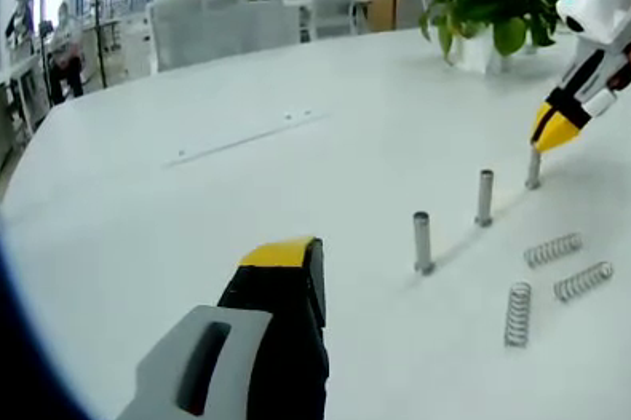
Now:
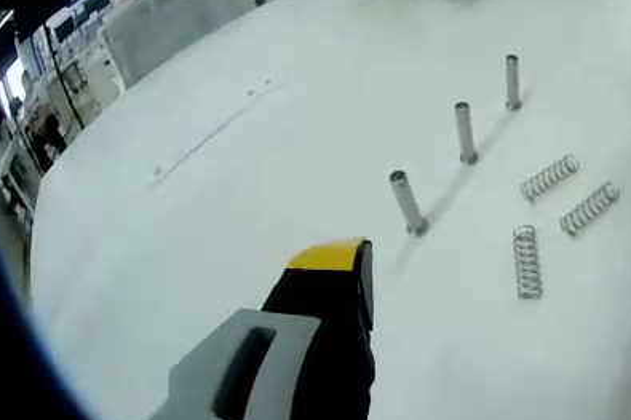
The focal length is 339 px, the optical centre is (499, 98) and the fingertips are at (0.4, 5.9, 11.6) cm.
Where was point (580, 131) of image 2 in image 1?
[589, 216]
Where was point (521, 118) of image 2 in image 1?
[537, 197]
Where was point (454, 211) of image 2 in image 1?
[460, 262]
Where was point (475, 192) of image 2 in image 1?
[483, 250]
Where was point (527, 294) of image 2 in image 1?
[513, 342]
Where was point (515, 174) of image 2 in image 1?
[522, 241]
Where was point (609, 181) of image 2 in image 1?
[606, 260]
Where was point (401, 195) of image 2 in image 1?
[420, 234]
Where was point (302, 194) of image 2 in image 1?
[322, 215]
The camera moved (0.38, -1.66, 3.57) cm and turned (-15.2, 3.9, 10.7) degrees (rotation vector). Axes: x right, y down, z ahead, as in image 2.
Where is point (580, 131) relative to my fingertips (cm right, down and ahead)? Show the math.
Match in image 1: (589, 216)
Lens distortion: too large to triangulate
Estimated depth: about 32.2 cm
Right of the camera: about 7.9 cm
Down from the camera: about 3.3 cm
From the fingertips = (right, down, depth) - fingertips = (7.9, 3.3, 32.2) - (0.4, 5.9, 11.6) = (7.5, -2.6, 20.6) cm
If I closed now, would that point be between the fingertips? no
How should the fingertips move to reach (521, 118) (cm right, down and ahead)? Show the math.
Match in image 1: (537, 197)
Lens distortion: too large to triangulate
Estimated depth: about 34.3 cm
Right of the camera = (x - centre x) * depth / focal length = (521 - 499) * 34.3 / 339 = 2.2 cm
Down from the camera = (y - centre y) * depth / focal length = (118 - 98) * 34.3 / 339 = 2.0 cm
From the fingertips = (right, down, depth) - fingertips = (2.2, 2.0, 34.3) - (0.4, 5.9, 11.6) = (1.8, -3.9, 22.7) cm
If I closed now, would that point be between the fingertips? no
